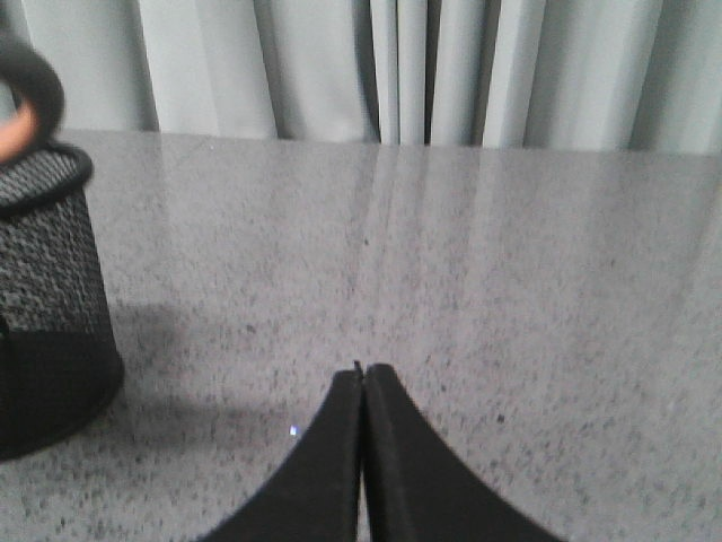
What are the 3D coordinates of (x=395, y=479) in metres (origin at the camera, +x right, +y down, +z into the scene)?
(0.004, 0.029, 0.073)

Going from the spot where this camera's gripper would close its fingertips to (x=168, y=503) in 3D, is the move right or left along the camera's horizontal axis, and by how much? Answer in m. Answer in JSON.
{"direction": "left", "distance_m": 0.067}

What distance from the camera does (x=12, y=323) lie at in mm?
182

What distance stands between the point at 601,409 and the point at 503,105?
0.420 metres

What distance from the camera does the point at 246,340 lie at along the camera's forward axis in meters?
0.269

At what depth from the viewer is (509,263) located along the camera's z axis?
350mm

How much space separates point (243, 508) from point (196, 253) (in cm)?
30.0

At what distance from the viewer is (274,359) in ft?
0.842

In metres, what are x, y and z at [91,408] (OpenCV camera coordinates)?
(-0.107, 0.058, 0.218)

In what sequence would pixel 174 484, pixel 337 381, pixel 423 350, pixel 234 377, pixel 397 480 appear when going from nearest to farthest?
pixel 397 480
pixel 337 381
pixel 174 484
pixel 234 377
pixel 423 350

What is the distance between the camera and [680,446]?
21.6 centimetres

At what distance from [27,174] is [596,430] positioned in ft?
0.824

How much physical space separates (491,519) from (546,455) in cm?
16.3

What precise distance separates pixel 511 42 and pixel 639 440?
0.444m

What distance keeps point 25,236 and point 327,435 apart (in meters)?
0.137

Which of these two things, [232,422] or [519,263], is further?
[519,263]

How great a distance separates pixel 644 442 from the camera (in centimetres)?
21.8

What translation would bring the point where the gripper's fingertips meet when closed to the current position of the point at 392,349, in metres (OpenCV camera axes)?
(0.012, 0.012, 0.149)

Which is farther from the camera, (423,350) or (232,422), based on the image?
(423,350)

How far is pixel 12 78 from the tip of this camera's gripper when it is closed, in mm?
107

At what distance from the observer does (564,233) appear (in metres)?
0.396

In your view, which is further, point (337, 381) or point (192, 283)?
point (192, 283)

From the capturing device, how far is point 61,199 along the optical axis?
0.180 meters

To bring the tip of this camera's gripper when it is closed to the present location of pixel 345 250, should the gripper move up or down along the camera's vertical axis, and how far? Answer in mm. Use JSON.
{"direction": "up", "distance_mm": 38}

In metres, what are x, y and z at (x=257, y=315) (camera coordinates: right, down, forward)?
(-0.056, 0.029, 0.289)

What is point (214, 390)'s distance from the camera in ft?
0.778

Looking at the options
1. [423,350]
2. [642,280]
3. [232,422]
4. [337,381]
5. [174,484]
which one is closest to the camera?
[337,381]
